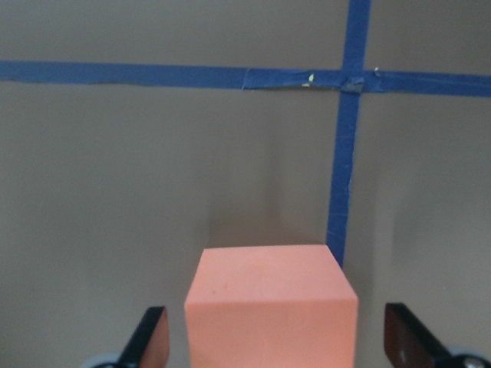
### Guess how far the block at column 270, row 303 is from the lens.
12.0cm

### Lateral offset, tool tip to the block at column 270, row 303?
0.4cm to the left

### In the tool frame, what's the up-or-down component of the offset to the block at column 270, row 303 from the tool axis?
2.2cm up

